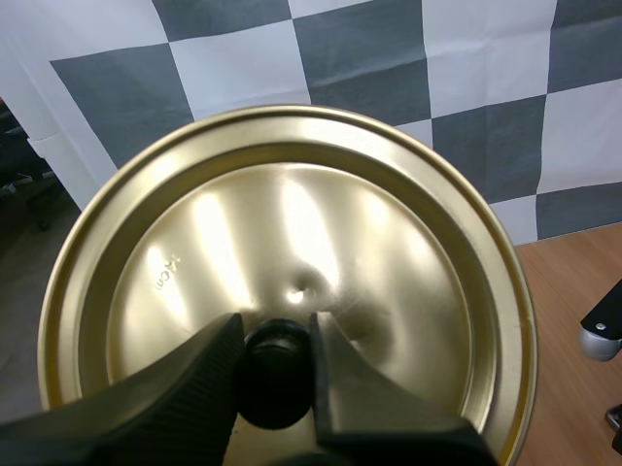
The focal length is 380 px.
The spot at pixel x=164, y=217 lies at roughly 15.7 cm from the camera.
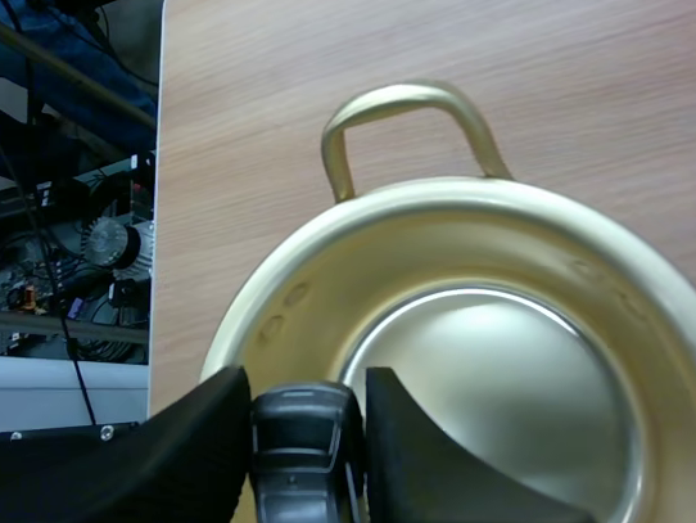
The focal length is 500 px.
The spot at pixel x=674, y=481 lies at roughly 14.8 cm from the camera.
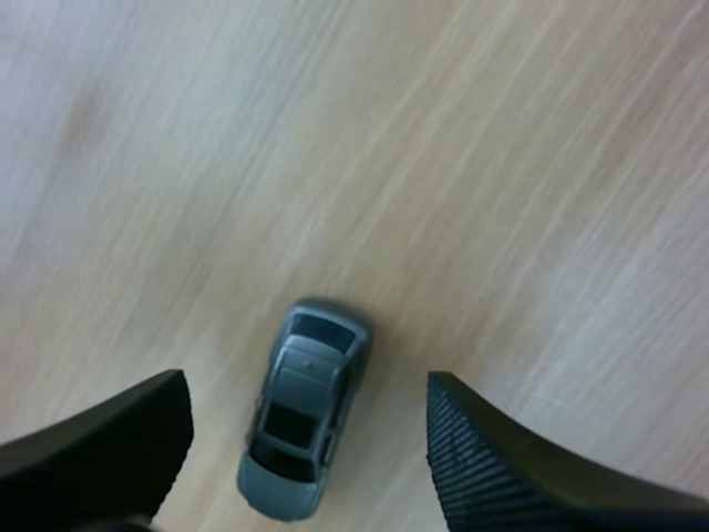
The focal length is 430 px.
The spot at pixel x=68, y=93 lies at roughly 12.9 cm from the camera.
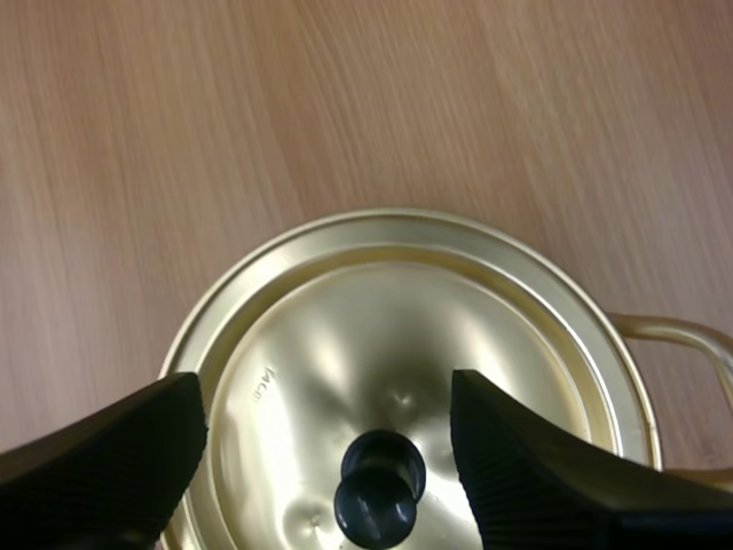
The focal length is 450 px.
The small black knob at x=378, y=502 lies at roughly 12.5 cm from the camera.
